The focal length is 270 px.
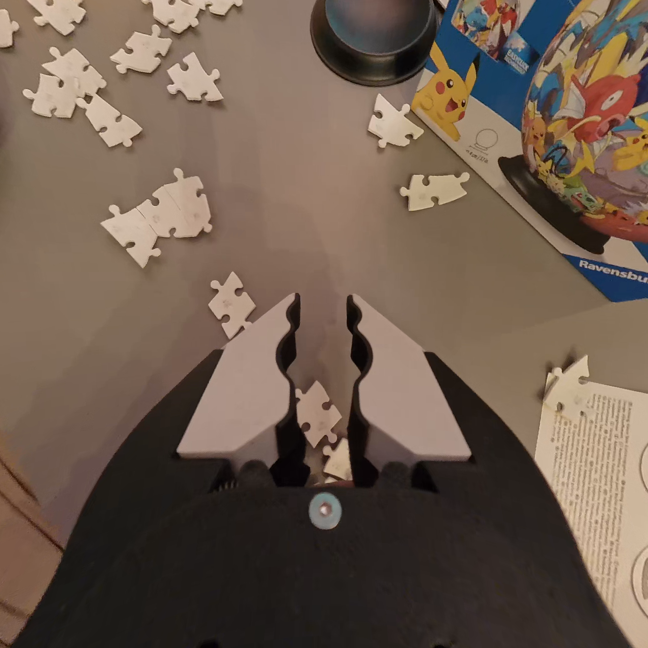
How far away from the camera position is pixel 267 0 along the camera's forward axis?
196mm

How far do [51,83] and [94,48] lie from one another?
39mm

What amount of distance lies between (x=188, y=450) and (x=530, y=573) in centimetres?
6.8

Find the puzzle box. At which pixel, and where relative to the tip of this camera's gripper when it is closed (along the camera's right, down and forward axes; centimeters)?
[547, 115], offset (10.9, -8.7, -1.9)

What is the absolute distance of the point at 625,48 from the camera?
0.101 m

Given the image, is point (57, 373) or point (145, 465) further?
point (57, 373)

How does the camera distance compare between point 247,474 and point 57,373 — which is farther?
point 57,373

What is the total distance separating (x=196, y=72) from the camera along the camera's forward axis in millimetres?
189

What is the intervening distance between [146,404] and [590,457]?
28.3 centimetres

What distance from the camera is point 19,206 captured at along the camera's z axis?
18.2 centimetres

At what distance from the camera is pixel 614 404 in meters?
0.174

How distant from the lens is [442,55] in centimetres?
14.9

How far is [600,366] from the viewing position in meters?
0.177

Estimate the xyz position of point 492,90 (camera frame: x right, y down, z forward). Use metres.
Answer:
(0.089, -0.123, 0.144)

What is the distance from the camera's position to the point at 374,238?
0.184m

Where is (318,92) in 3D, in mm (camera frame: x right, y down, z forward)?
(-4, -163, 191)

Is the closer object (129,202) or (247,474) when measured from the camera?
(247,474)

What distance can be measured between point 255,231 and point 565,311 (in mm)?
213
